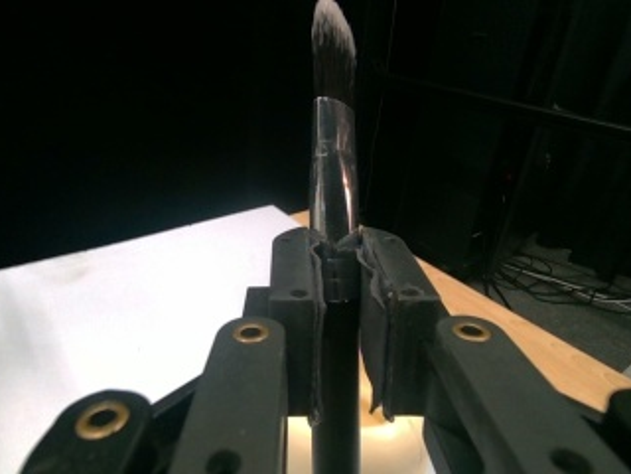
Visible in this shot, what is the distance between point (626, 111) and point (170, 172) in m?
1.678

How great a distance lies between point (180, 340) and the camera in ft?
1.168

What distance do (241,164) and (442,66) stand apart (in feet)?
2.599

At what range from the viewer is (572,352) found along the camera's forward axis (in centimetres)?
42.4

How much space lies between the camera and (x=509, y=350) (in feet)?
0.210

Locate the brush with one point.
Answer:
(334, 149)

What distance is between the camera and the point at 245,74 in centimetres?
122.1

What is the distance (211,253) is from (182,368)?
0.172 metres

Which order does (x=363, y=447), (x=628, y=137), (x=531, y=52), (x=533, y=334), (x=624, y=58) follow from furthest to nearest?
1. (x=624, y=58)
2. (x=531, y=52)
3. (x=628, y=137)
4. (x=533, y=334)
5. (x=363, y=447)

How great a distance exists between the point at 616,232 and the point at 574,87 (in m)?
0.625

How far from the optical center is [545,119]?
100.1 cm

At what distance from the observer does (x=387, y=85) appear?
52.30 inches

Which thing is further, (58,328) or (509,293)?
(509,293)

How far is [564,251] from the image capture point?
2.061m

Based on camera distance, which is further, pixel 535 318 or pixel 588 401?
pixel 535 318

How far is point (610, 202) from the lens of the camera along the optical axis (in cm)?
178.7

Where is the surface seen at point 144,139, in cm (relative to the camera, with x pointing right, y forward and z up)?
(-45.1, 111.0, 25.8)

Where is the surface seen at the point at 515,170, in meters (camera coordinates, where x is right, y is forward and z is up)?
(0.663, 1.449, 0.220)
